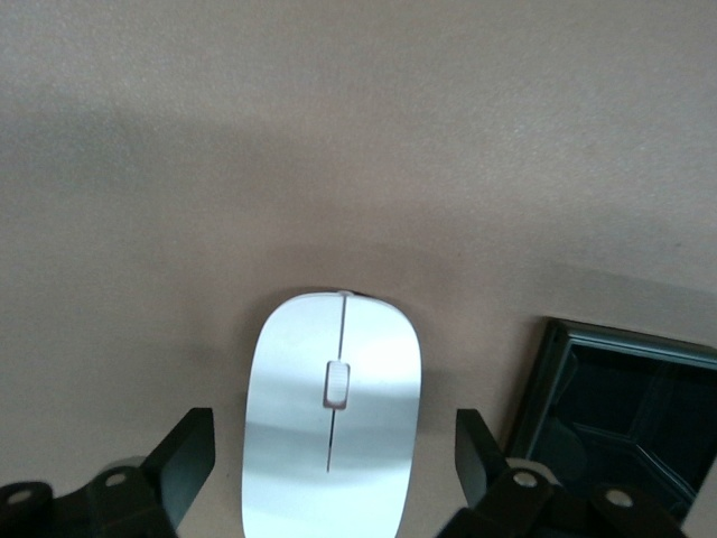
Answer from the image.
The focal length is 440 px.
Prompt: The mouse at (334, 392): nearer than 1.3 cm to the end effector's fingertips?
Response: no

